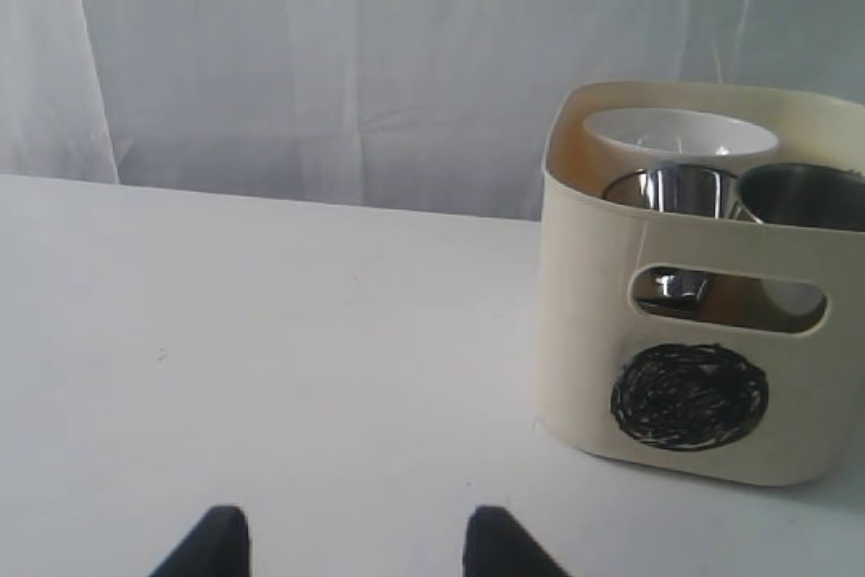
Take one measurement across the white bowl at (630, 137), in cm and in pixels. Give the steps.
True size ≈ 13.3 cm
Opposite edges: (592, 150), (770, 131)
Size in pixels = √((770 − 592)² + (150 − 131)²) = 179 px
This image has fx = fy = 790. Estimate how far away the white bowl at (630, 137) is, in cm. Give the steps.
Depth = focal length × true size ÷ size in pixels = 790 × 13.3 ÷ 179 = 58.7 cm
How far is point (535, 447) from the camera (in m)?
0.463
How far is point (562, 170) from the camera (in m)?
0.522
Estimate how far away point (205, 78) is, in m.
0.829
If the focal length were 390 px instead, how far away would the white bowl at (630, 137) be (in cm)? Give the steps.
Depth = focal length × true size ÷ size in pixels = 390 × 13.3 ÷ 179 = 29.0 cm
